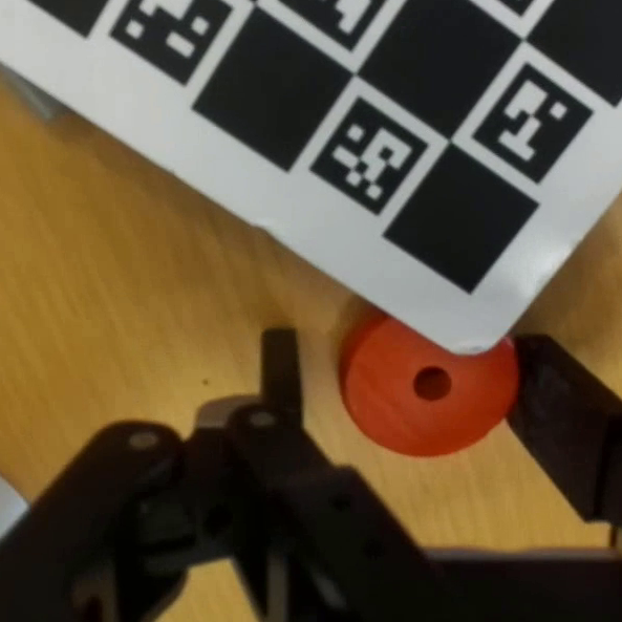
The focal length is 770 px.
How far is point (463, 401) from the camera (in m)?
0.158
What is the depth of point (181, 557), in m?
0.117
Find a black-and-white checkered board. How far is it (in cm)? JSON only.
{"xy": [404, 37], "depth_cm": 12.8}
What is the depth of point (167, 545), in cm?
11.5
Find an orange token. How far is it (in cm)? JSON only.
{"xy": [431, 397], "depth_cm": 15.9}
